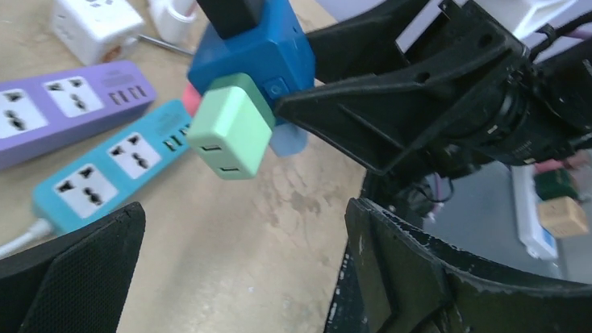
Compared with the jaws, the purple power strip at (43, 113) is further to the left in the image.
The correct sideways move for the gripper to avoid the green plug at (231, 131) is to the right.
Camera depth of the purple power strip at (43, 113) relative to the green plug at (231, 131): farther.
